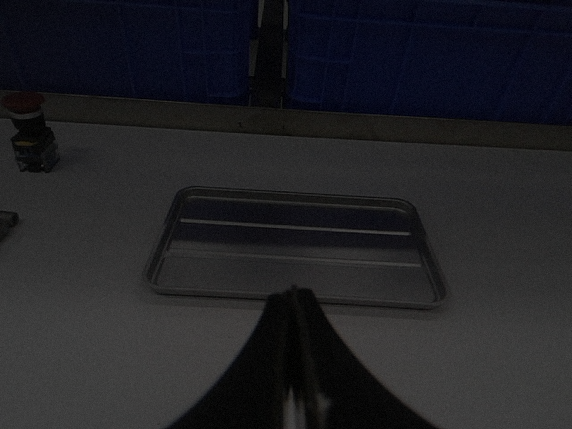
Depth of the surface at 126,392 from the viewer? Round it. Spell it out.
Twenty-seven centimetres.
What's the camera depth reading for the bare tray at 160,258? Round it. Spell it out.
Thirty-six centimetres.
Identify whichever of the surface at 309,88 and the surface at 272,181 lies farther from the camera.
The surface at 309,88.
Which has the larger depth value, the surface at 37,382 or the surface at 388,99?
The surface at 388,99.
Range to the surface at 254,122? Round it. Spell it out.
Fifty-eight centimetres.
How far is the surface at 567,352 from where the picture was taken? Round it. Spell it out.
Thirty-one centimetres.
